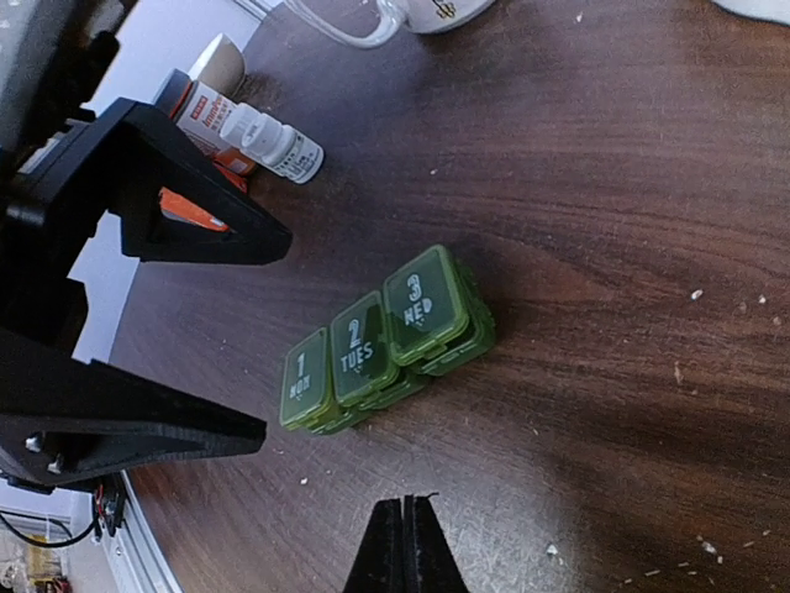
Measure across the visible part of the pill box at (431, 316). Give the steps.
Actual size ≈ 4.0 cm
Edge pixels: (404, 265), (458, 366)
Size in pixels = √((458 − 404)² + (366 − 265)²) = 115 px
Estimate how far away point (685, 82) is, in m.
0.124
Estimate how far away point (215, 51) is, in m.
0.428
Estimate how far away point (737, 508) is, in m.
0.078
